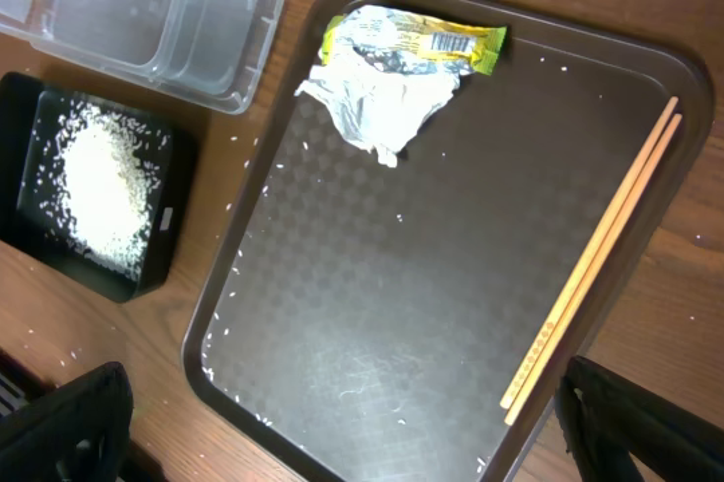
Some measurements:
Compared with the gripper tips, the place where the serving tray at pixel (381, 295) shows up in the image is higher.
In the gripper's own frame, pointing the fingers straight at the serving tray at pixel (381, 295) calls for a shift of 3.5 centimetres to the right and 12.1 centimetres down.
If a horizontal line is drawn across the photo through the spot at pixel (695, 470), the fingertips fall above it.
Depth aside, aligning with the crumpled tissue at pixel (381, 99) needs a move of 3.2 centimetres to the right and 3.0 centimetres up.
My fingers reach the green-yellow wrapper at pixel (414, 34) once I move 5.5 centimetres to the right, 7.6 centimetres up and 27.5 centimetres forward.
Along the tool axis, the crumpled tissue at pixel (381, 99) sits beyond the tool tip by 27.7 centimetres.
